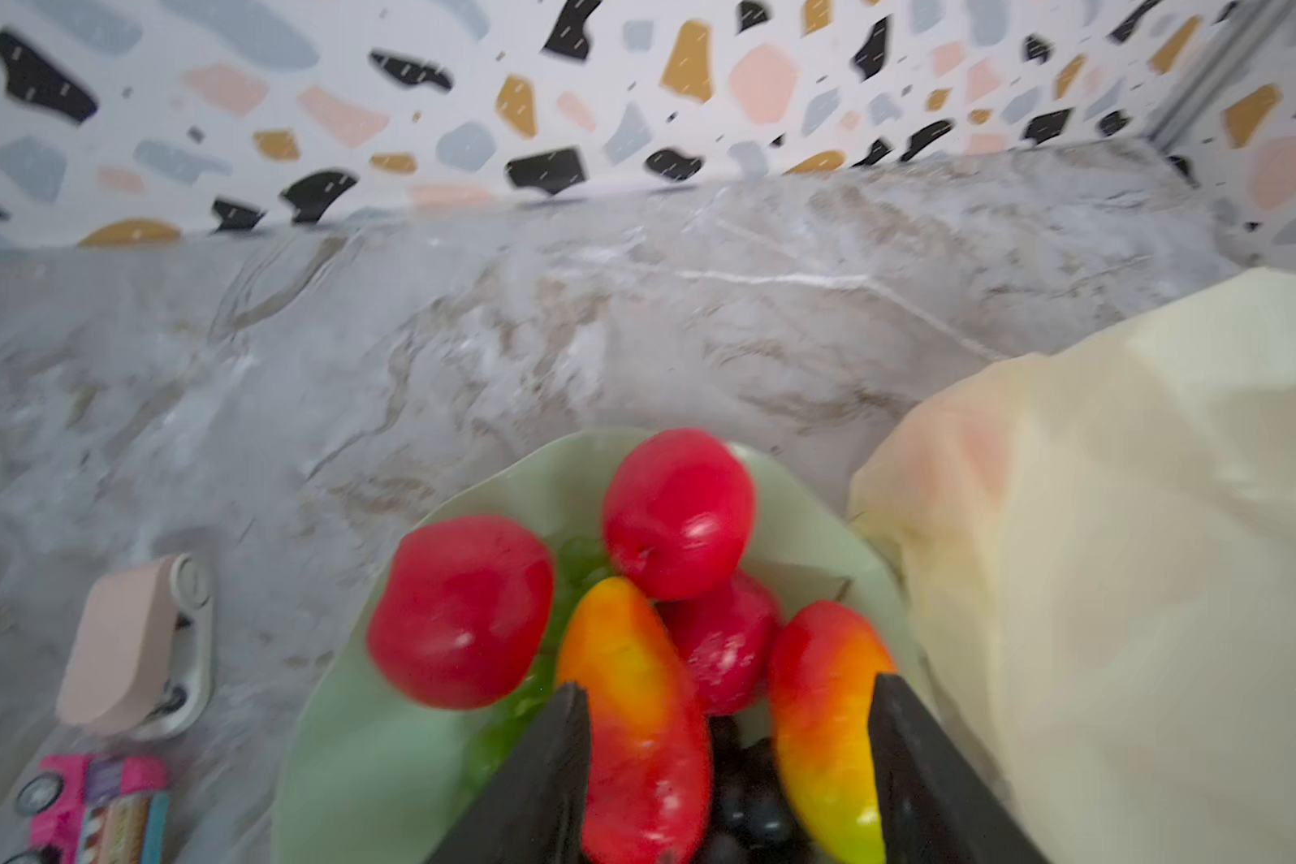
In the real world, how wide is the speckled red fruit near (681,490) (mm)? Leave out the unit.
58
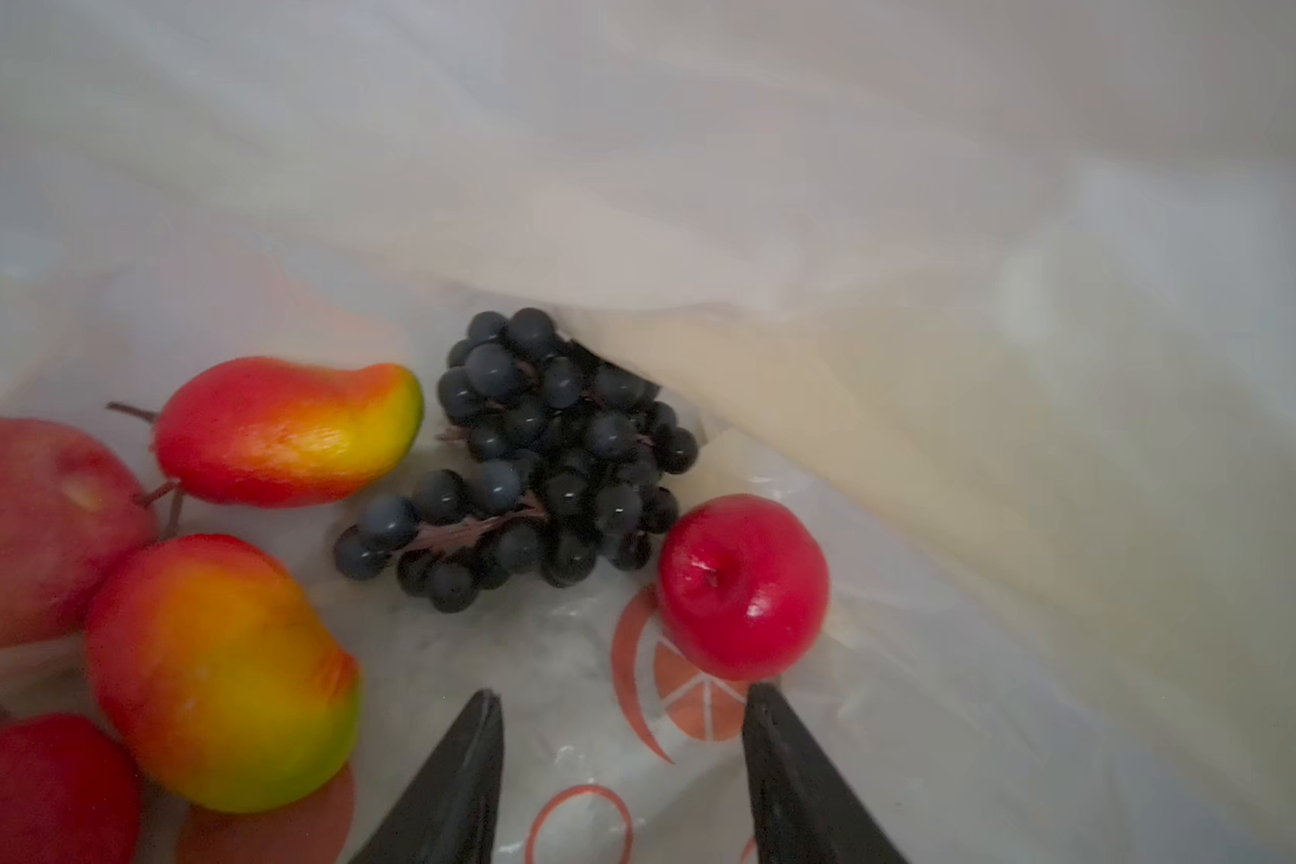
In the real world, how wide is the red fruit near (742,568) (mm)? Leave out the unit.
59
